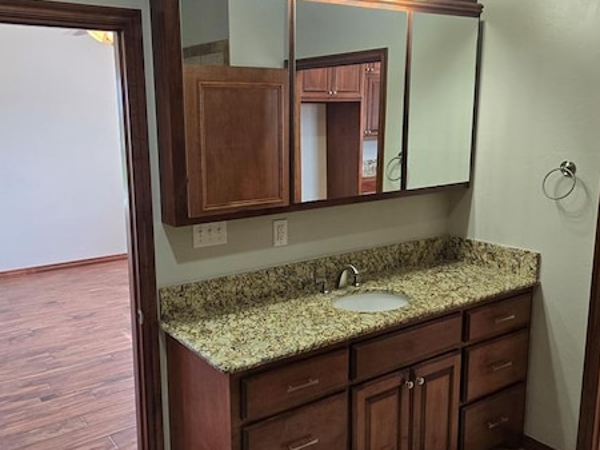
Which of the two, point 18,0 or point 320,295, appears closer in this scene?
point 18,0

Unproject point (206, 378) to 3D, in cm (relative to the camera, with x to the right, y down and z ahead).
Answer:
(-32, 52, 191)

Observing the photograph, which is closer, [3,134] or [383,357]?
[383,357]

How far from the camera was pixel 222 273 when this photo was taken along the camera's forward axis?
2275mm

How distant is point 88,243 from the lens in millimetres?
6216

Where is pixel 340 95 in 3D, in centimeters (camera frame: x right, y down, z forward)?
(16, -53, 236)

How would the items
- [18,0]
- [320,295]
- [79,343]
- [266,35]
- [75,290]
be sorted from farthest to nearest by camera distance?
[75,290] → [79,343] → [320,295] → [266,35] → [18,0]

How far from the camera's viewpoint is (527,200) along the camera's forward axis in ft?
8.85

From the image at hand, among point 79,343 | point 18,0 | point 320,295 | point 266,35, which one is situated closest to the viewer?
point 18,0

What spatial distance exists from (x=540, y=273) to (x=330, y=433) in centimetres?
128

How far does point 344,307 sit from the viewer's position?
2.48m

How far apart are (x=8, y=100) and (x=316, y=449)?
16.3 feet

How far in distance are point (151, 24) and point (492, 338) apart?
6.29ft

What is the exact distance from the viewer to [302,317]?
85.8 inches

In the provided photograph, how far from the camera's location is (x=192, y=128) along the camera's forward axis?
6.39 feet

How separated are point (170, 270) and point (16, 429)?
1.58 meters

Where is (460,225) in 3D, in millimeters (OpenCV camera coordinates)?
(820, 0, 3008)

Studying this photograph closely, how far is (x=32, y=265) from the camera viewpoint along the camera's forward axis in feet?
19.2

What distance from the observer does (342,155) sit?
2.41 metres

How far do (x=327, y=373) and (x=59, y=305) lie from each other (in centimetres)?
363

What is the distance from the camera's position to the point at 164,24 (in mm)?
1850

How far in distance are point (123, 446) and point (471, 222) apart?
2083 mm
